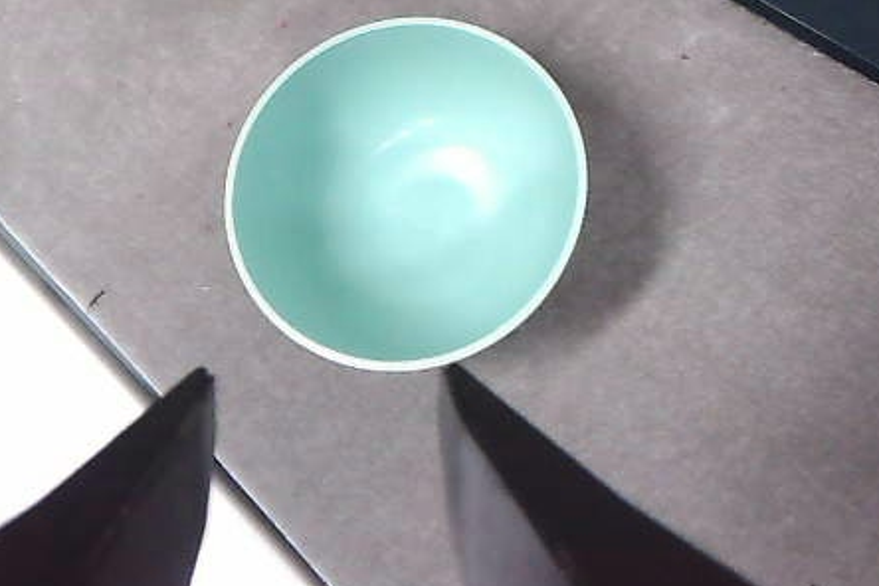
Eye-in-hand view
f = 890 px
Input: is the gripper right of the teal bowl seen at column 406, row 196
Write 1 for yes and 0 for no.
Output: 0
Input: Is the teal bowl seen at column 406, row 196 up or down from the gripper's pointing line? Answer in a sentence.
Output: Move down.
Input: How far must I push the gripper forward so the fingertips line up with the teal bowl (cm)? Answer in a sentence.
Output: I'd say 20.9 centimeters.
